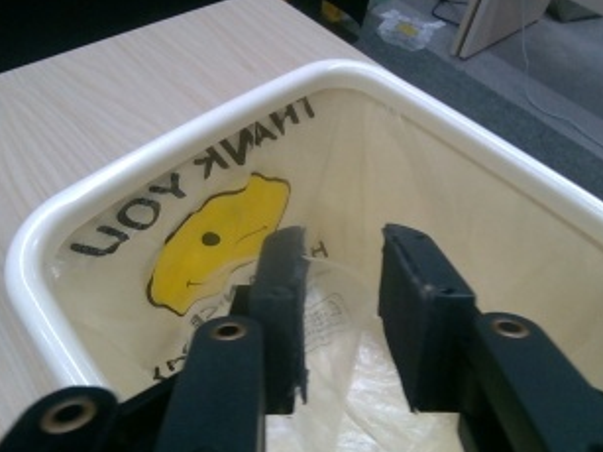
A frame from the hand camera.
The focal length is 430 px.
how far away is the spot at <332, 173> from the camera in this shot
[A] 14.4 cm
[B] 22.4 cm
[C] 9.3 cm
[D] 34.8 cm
[B]
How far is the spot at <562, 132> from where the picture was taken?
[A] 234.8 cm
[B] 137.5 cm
[B]
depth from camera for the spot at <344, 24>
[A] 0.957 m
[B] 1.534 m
[B]
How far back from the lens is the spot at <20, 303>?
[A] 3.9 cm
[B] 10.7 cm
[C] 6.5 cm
[B]
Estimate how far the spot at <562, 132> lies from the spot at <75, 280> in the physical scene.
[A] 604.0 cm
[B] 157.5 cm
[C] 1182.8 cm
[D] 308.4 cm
[B]
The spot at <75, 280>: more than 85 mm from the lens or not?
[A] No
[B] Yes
[B]
